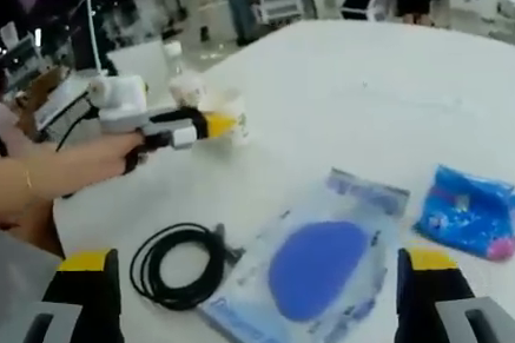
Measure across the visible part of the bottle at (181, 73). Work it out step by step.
True span ≈ 4.8 cm
Edge pixels: (169, 75), (198, 72)
Apparent span = sqrt((198 - 169)^2 + (75 - 72)^2) = 29 px
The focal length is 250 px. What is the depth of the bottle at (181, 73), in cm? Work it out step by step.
Distance = focal length * true span / apparent span = 250 * 4.8 / 29 = 41.4 cm
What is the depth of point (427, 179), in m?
0.250
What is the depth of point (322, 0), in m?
3.390
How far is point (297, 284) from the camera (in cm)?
19.5
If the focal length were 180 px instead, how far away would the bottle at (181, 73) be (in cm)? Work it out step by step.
Distance = focal length * true span / apparent span = 180 * 4.8 / 29 = 29.8 cm
